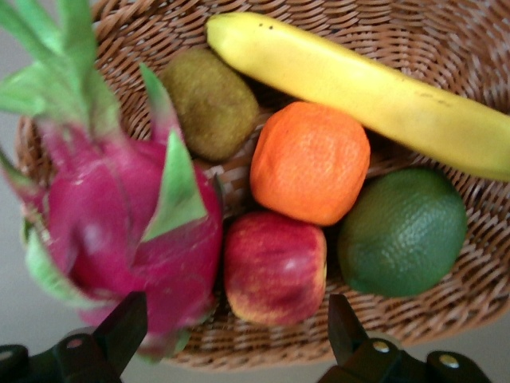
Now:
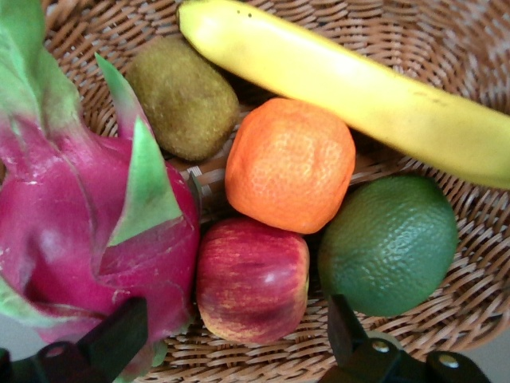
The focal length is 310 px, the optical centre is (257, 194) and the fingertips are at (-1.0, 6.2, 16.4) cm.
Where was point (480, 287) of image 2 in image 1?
[487, 270]
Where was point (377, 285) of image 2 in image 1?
[396, 268]
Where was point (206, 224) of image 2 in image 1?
[229, 219]
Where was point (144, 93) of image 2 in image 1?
[175, 100]
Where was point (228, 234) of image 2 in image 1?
[251, 225]
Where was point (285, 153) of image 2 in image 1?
[309, 152]
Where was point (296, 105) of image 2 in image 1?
[317, 109]
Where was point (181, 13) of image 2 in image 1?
[209, 27]
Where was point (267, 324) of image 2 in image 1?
[289, 305]
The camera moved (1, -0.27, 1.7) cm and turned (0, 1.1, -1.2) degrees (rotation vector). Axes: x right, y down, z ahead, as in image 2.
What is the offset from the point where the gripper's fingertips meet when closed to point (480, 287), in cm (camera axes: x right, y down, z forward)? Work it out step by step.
Match in image 1: (487, 270)
Lens distortion: small
With the camera's turn undone = (487, 270) rotated by (0, -1.1, 1.2) degrees = (476, 274)
Disparity in y = 274 - 287 = -13 px
Pixels from centre = 274 - 194 = 80 px
Depth = (focal length · move down - pixels from centre · move ahead) / disparity = (310 · (-0.27) - 80 · 1.7) / (-13) = (-83.7 - 136) / (-13) = -219.7 / (-13) = 16.9 cm
Right of the camera = (x - centre x) · depth / focal length = (480 - 257) · 16.9 / 310 = 12.2 cm
Down from the camera = (y - centre y) · depth / focal length = (287 - 194) · 16.9 / 310 = 5.1 cm
From the fingertips = (right, down, depth) - fingertips = (12.2, 5.1, 16.9) - (-1.0, 6.2, 16.4) = (13.2, -1.1, 0.5) cm
Between the fingers? no
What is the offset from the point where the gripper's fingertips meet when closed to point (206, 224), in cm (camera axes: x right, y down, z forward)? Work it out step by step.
Match in image 1: (229, 219)
Lens distortion: small
With the camera's turn undone = (229, 219) rotated by (0, -1.1, 1.2) degrees = (222, 218)
Disparity in x = 222 - 206 = 16 px
Pixels from centre = 222 - 257 = -35 px
Depth = (focal length · move right - pixels from centre · move ahead) / disparity = (310 · 1 - (-35) · 1.7) / 16 = (310 - (-59.5)) / 16 = 369.5 / 16 = 23.1 cm
Right of the camera = (x - centre x) · depth / focal length = (206 - 257) · 23.1 / 310 = -3.8 cm
Down from the camera = (y - centre y) · depth / focal length = (224 - 194) · 23.1 / 310 = 2.2 cm
From the fingertips = (right, down, depth) - fingertips = (-3.8, 2.2, 23.1) - (-1.0, 6.2, 16.4) = (-2.8, -4.0, 6.7) cm
Between the fingers? no
